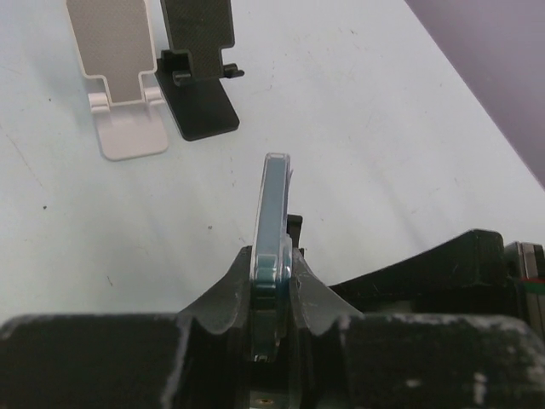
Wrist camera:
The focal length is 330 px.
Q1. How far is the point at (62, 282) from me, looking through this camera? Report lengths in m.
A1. 0.286 meters

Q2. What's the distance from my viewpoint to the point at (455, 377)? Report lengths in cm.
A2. 3.0 centimeters

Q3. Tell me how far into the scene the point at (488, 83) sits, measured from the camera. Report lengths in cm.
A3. 61.6 centimeters

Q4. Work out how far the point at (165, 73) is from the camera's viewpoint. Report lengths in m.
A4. 0.389 meters

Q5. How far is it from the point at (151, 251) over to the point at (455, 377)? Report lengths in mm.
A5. 320 millimeters

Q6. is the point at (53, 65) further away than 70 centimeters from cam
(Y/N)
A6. N

